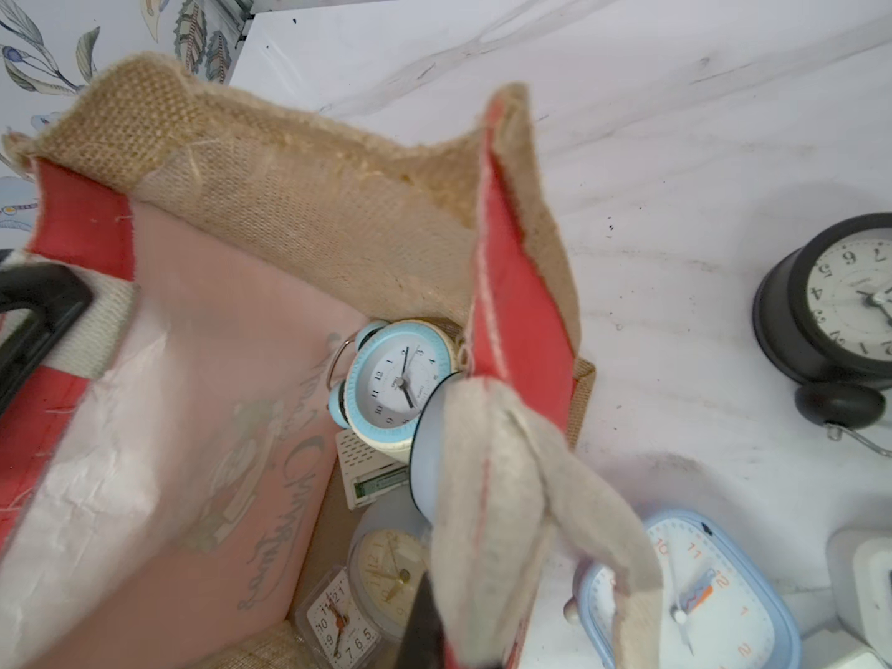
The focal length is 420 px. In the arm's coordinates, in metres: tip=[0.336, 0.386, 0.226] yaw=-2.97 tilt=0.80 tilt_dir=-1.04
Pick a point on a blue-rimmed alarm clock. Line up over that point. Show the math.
Blue-rimmed alarm clock: pixel (398, 383)
Spot straight below the gripper: (552, 525)
Error right in the picture ≈ -0.070 m
Error up in the picture ≈ 0.075 m
Picture right, in the arm's axes = (cos(yaw), sin(yaw)) = (cos(-2.97), sin(-2.97)) = (-0.985, -0.171)
Picture up, in the arm's axes = (-sin(yaw), cos(yaw)) = (0.171, -0.985)
Move = error right * picture right + error up * picture up = -0.070 * (-0.985, -0.171) + 0.075 * (0.171, -0.985) = (0.082, -0.062) m
Goal = tip + move = (0.336, 0.386) + (0.082, -0.062) = (0.418, 0.324) m
Length of the move = sqrt(0.082^2 + (-0.062)^2) = 0.103 m
Lined up before moving (within 0.02 m)? 0.103 >= 0.02, so no
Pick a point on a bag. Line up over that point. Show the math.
Bag: pixel (280, 194)
Spot straight below the gripper: (552, 525)
Error right in the picture ≈ -0.056 m
Error up in the picture ≈ 0.107 m
Picture right, in the arm's axes = (cos(yaw), sin(yaw)) = (cos(-2.97), sin(-2.97)) = (-0.985, -0.171)
Picture up, in the arm's axes = (-sin(yaw), cos(yaw)) = (0.171, -0.985)
Move = error right * picture right + error up * picture up = -0.056 * (-0.985, -0.171) + 0.107 * (0.171, -0.985) = (0.073, -0.096) m
Goal = tip + move = (0.336, 0.386) + (0.073, -0.096) = (0.409, 0.290) m
Length of the move = sqrt(0.073^2 + (-0.096)^2) = 0.121 m
Lined up before moving (within 0.02 m)? 0.121 >= 0.02, so no
